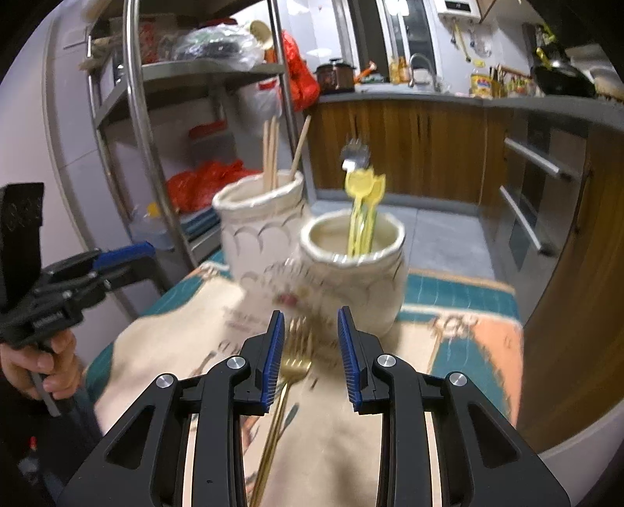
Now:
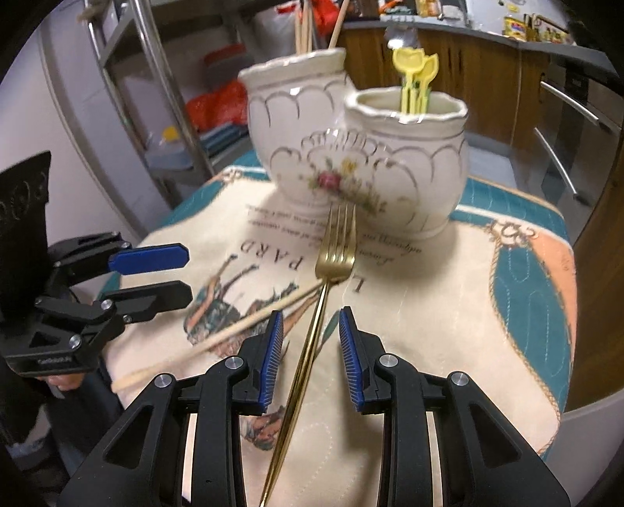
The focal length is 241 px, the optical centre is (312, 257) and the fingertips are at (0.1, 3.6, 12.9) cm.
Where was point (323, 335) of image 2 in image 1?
[284, 422]
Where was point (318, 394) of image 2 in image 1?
[282, 465]
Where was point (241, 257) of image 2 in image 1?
[219, 355]
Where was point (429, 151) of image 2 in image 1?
[366, 283]
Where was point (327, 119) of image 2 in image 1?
[285, 251]
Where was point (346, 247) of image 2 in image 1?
[304, 352]
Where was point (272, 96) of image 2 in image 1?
[240, 230]
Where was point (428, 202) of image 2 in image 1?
[367, 319]
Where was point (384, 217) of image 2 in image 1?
[333, 330]
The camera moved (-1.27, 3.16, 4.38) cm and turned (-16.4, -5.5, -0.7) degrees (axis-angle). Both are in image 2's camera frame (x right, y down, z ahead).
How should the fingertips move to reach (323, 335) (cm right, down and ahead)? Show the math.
Match in image 1: (284, 422)
Lens distortion: too large to triangulate
Depth by eye: about 13.9 cm
Right of the camera: about 0.6 cm
Down from the camera: about 4.7 cm
Offset = (right, down, depth) - fingertips = (0.6, 4.7, 13.9) - (0.1, 3.6, 12.9) = (0.5, 1.1, 1.0) cm
Between the fingers? maybe
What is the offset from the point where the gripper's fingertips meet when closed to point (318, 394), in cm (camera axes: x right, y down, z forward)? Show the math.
Match in image 1: (282, 465)
Lens distortion: too large to triangulate
Depth by eye: about 11.7 cm
Right of the camera: about 0.3 cm
Down from the camera: about 7.5 cm
Offset = (right, down, depth) - fingertips = (0.3, 7.5, 11.7) - (0.1, 3.6, 12.9) = (0.2, 3.9, -1.2) cm
Between the fingers? no
